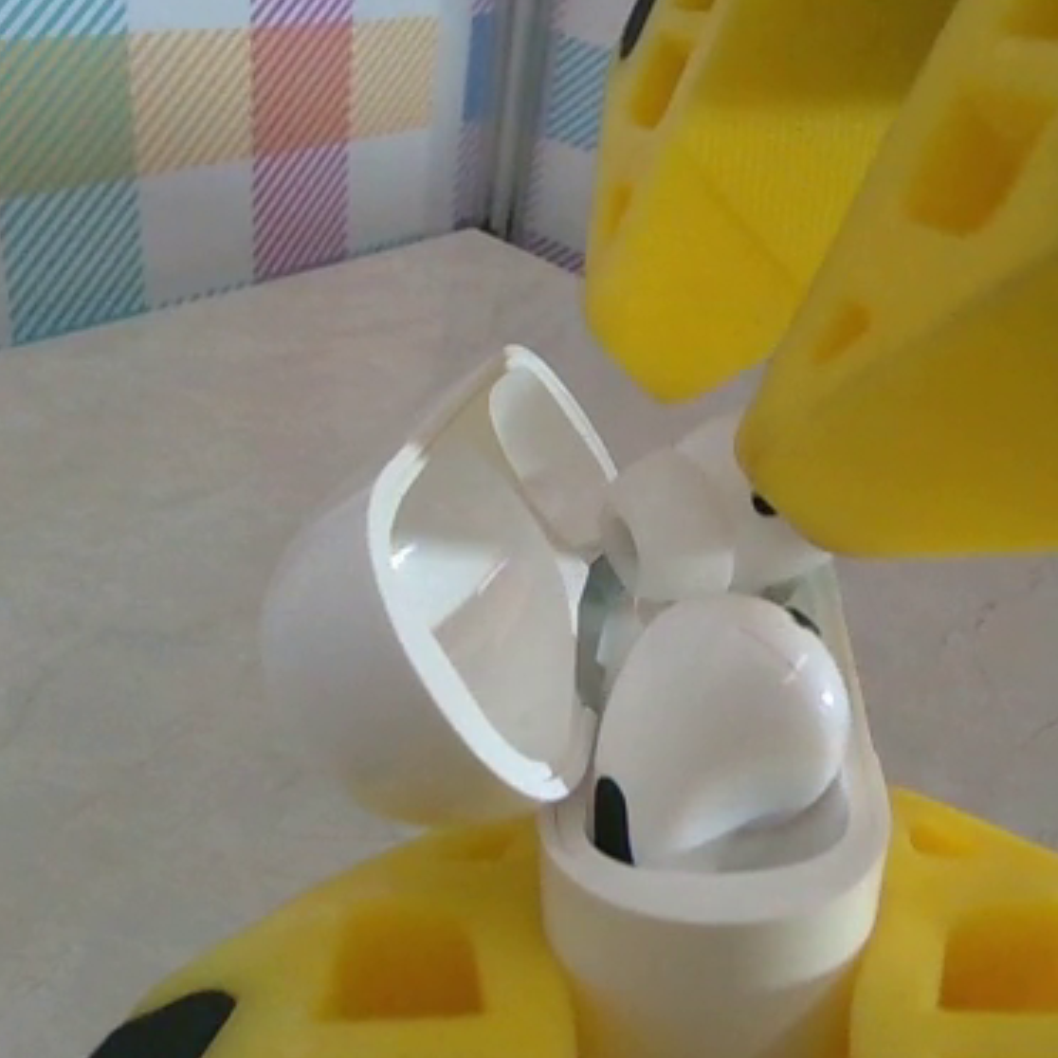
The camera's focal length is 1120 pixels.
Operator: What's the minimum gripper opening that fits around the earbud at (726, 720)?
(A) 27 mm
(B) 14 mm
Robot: B
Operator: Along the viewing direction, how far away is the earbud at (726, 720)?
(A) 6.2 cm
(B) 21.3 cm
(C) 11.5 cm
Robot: A
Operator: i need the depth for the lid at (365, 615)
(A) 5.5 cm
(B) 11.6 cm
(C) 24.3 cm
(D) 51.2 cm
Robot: A
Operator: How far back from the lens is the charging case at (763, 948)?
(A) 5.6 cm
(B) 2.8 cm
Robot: A
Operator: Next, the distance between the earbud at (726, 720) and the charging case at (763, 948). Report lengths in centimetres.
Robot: 1.2 cm
